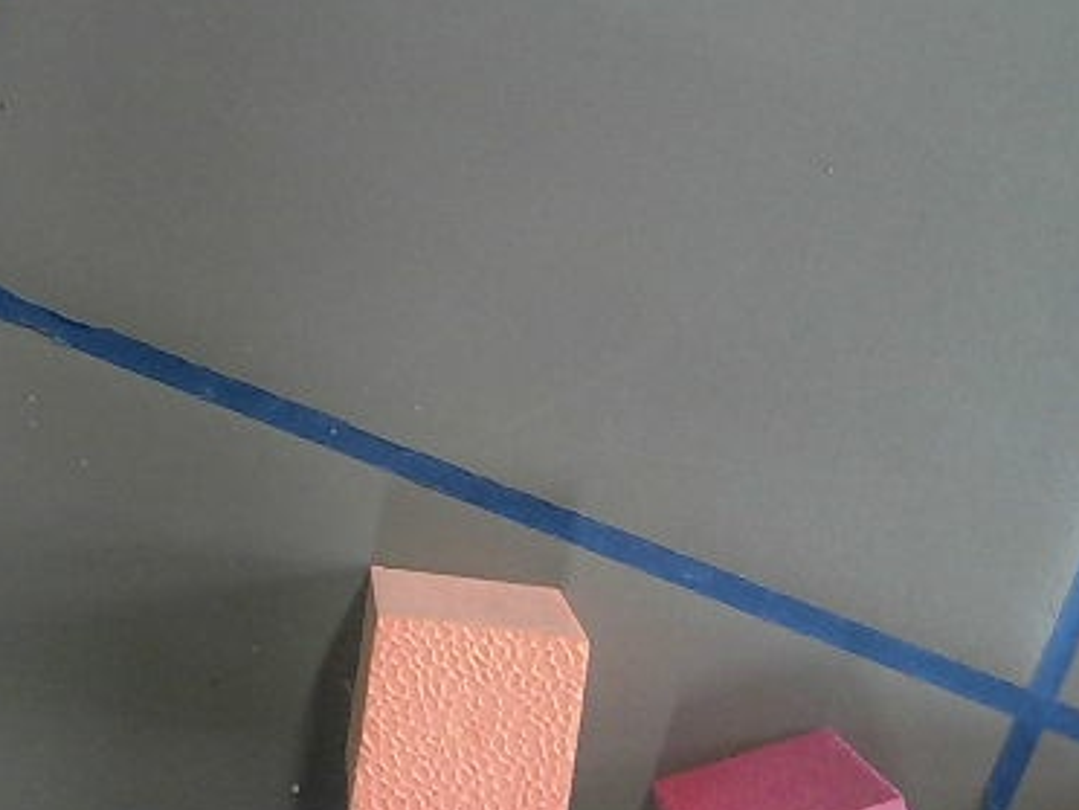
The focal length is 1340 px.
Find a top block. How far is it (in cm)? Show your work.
Pixel: (471, 663)
Opposite edges: (354, 697), (579, 724)
Size in pixels = √((579 − 354)² + (724 − 697)²) = 227 px
Real size ≈ 6.2 cm
Distance from the camera = focal length × real size / size in pixels = 1340 × 6.2 / 227 = 36.6 cm
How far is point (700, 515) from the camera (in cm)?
42.6
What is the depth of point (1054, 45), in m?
0.424
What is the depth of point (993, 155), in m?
0.425
